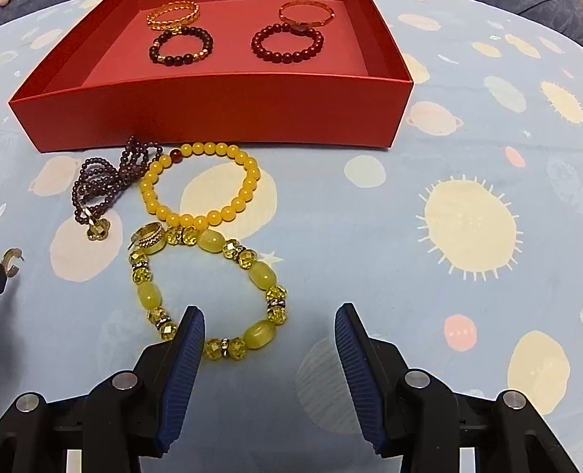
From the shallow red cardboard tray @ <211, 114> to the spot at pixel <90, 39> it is 0.178 meters.
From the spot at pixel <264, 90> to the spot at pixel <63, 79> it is 0.173 meters.
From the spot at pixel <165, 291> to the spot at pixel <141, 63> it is 0.204 meters.
